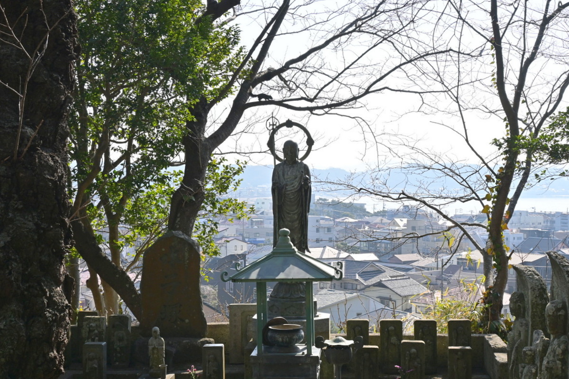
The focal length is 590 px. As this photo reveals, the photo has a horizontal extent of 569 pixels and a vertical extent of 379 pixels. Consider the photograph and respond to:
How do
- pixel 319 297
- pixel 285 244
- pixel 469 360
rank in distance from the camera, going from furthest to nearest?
pixel 319 297, pixel 469 360, pixel 285 244

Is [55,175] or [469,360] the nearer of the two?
[55,175]

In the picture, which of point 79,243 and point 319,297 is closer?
point 79,243

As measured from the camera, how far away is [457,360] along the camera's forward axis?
281 inches

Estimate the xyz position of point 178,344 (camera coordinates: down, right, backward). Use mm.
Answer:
(2028, -1378, -7730)

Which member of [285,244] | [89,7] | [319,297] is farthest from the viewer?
[319,297]

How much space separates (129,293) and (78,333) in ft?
7.22

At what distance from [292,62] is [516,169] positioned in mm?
5243

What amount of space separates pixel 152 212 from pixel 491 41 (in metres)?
6.96

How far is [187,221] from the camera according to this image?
1088 centimetres

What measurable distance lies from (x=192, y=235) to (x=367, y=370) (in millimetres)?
5765

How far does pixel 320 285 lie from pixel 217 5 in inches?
375

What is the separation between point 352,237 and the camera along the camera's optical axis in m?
10.4

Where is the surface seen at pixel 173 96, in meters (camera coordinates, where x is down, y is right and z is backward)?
(-1.42, -1.70, -9.09)

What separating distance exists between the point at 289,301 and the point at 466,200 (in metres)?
4.08

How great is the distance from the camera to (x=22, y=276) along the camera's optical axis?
4.36 meters

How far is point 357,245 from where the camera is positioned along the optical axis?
13.9m

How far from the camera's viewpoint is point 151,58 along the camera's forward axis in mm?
8461

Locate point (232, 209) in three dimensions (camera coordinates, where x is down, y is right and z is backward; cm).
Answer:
(40, -105, -1199)

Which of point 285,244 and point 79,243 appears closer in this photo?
point 285,244

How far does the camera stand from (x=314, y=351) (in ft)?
17.8

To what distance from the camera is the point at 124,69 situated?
846 cm

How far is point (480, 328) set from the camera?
29.1 feet
